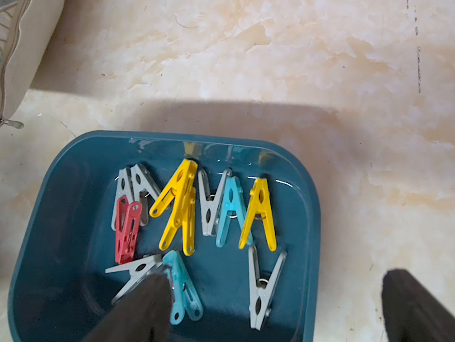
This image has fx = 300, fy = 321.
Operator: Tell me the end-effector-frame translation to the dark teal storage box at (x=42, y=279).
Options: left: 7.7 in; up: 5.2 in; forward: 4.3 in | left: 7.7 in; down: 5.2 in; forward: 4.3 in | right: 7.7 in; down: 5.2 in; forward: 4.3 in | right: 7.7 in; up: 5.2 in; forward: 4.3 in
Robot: left: 7.7 in; down: 5.2 in; forward: 4.3 in
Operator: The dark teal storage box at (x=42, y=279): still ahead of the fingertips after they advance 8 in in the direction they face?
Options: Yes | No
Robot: No
